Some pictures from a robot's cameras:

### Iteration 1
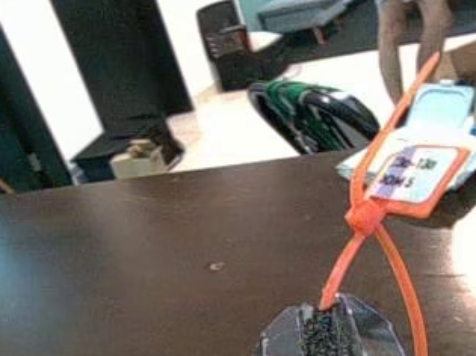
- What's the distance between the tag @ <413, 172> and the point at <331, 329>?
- 3.0cm
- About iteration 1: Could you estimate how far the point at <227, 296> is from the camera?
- 53.5cm

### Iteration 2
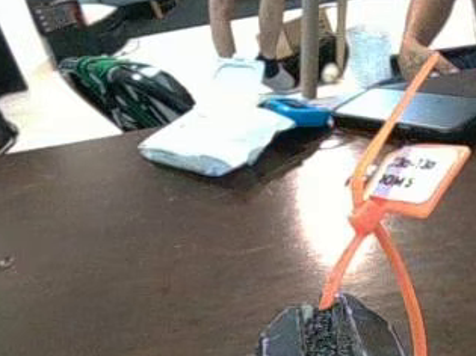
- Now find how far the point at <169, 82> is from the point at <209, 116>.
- 26.6cm

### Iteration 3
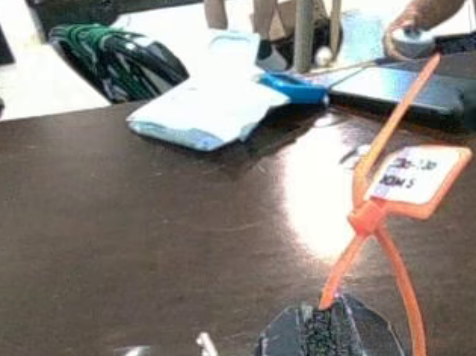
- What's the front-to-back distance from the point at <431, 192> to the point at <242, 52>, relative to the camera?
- 53.1cm
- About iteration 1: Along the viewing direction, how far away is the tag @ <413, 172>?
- 10.1cm
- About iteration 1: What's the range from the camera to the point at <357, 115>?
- 89.2cm

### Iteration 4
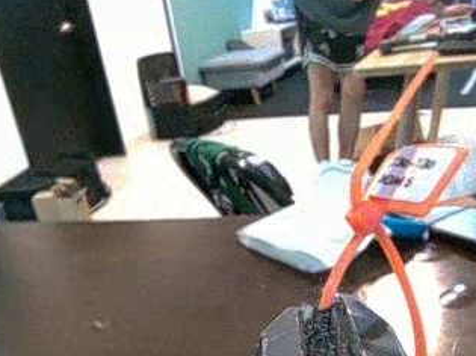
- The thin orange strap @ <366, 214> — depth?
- 9.9cm
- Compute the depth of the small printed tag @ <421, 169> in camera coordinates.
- 10.4cm
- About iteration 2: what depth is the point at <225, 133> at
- 60.2cm
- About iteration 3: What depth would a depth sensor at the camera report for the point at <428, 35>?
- 105.1cm
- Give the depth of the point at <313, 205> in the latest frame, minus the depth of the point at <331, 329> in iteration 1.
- 58.6cm
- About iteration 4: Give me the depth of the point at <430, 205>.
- 9.0cm
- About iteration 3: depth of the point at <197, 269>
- 42.5cm
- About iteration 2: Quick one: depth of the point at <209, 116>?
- 64.7cm
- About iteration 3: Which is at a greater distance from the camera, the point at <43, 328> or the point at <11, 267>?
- the point at <11, 267>
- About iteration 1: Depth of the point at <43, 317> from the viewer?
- 60.8cm
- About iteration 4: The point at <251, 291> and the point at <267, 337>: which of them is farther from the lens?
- the point at <251, 291>
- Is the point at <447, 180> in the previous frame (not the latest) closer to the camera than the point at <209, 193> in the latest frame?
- yep
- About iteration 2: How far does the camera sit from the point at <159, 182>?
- 61.8cm
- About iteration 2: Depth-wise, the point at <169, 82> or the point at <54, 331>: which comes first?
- the point at <54, 331>
